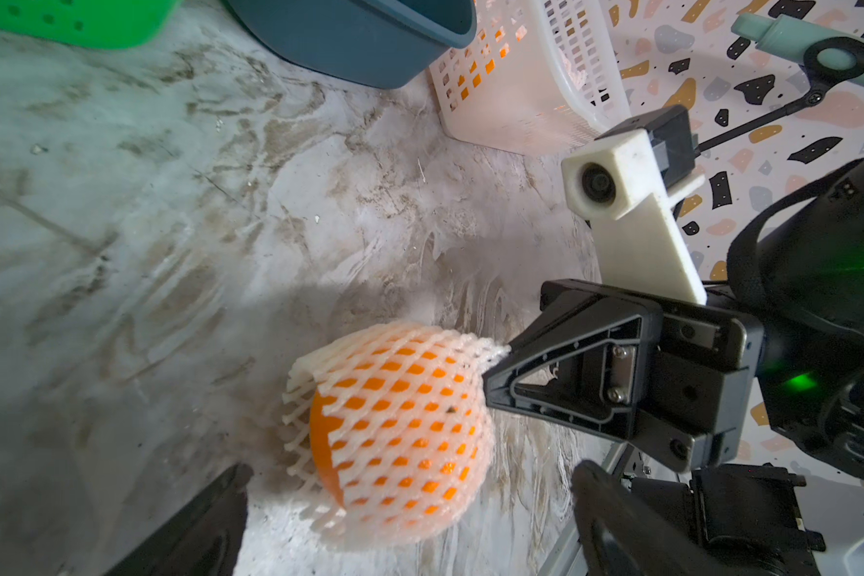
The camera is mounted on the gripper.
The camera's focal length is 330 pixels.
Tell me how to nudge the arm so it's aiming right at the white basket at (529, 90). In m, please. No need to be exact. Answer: Right 0.08 m; up 0.10 m.
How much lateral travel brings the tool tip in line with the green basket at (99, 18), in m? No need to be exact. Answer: Left 0.10 m.
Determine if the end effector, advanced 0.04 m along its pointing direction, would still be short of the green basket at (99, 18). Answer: Yes.
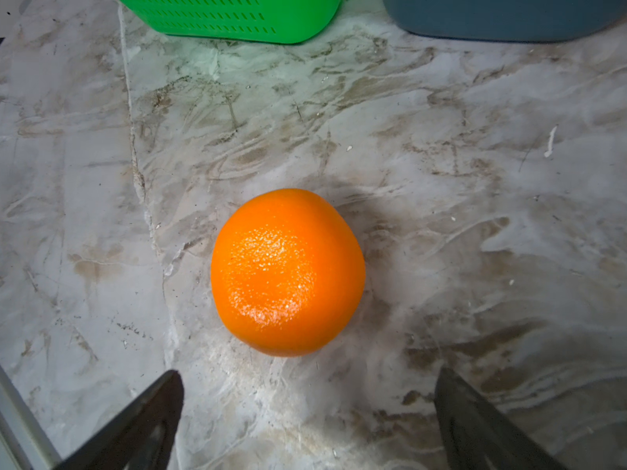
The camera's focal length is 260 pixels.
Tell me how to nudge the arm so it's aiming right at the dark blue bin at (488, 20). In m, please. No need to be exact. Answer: Right 0.10 m; up 0.12 m.
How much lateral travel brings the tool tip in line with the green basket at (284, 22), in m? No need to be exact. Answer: Left 0.02 m.
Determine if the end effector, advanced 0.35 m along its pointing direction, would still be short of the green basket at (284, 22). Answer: No.
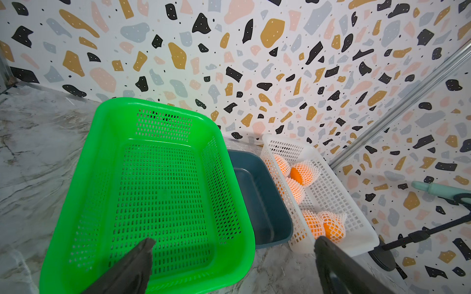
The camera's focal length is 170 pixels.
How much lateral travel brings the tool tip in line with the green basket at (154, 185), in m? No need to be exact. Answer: Left 0.17 m.
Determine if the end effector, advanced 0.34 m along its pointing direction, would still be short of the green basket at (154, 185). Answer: No.
